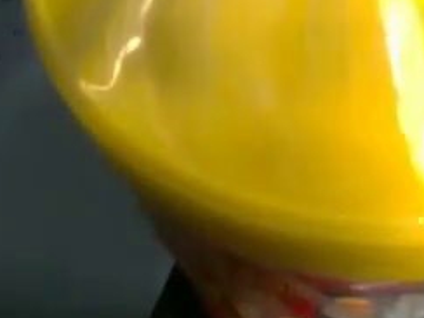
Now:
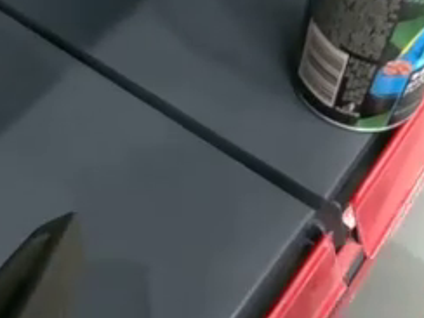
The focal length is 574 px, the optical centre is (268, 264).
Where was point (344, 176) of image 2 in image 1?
out of view
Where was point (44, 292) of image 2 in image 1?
on the gripper
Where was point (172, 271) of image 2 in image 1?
out of view
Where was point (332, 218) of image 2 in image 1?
out of view
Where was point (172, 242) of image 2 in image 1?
out of view
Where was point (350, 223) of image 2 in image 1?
out of view
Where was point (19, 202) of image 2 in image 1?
out of view
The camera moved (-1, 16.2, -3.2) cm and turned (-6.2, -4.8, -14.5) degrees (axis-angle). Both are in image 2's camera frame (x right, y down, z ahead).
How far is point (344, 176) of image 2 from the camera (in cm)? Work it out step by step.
In image 1: out of view, so can't triangulate
Depth ≈ 26.3 cm
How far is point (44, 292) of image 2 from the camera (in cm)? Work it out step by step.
In image 1: it moves with the camera, so can't triangulate
Depth ≈ 10.2 cm
